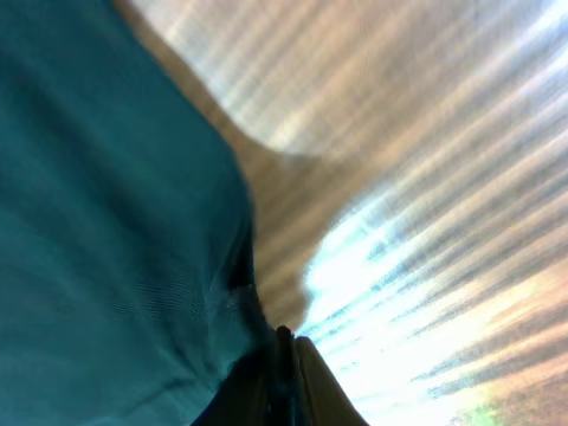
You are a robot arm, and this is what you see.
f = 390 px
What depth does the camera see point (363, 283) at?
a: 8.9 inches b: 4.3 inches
b
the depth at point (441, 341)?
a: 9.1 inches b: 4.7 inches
b
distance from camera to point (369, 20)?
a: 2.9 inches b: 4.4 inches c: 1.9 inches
a
